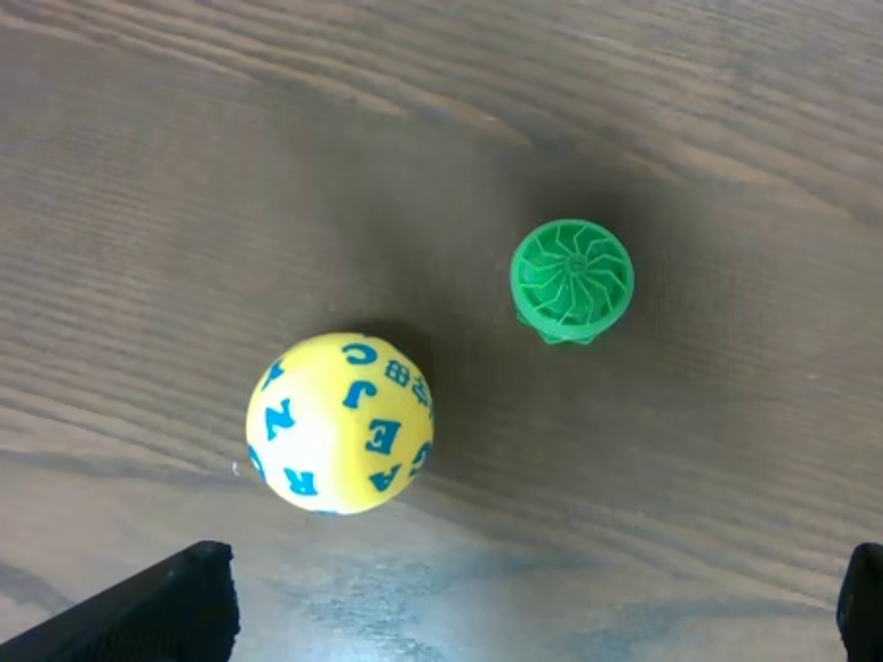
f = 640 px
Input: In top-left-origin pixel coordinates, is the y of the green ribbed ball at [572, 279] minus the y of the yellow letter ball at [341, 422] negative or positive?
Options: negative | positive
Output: negative
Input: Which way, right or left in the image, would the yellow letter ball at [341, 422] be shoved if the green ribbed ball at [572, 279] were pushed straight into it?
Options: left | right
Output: left
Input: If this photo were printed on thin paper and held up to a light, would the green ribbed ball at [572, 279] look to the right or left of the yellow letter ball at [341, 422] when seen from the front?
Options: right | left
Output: right
